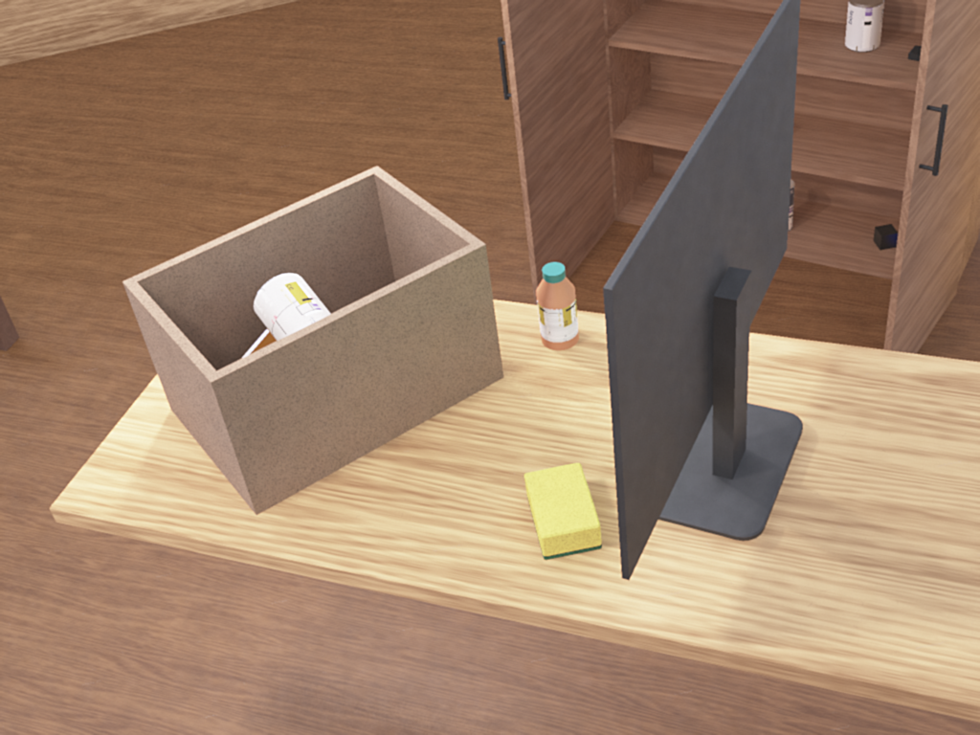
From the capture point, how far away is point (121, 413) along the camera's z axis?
2.86 meters

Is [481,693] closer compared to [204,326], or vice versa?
[204,326]

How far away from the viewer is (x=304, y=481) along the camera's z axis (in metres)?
1.55

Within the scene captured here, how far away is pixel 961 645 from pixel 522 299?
1849 millimetres

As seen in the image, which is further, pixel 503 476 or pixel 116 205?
pixel 116 205

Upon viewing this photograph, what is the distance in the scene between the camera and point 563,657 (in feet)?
7.25

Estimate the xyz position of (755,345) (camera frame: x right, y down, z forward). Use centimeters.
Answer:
(35.8, -2.9, 166.6)

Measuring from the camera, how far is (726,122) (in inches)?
47.94

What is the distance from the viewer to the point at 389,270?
1.79 meters

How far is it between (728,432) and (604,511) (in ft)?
0.57

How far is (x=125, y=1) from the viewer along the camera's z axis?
14.321ft

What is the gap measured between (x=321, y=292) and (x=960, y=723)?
1.25 m

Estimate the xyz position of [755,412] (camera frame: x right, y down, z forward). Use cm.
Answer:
(33.4, 5.7, 155.4)

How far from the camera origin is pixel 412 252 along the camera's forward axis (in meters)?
1.71

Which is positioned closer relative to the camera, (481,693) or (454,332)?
(454,332)

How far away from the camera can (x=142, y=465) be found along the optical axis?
5.317 ft

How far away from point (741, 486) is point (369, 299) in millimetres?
493

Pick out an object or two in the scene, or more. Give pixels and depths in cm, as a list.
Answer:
- monitor (705, 319): 130.3 cm
- bottle (557, 308): 165.6 cm
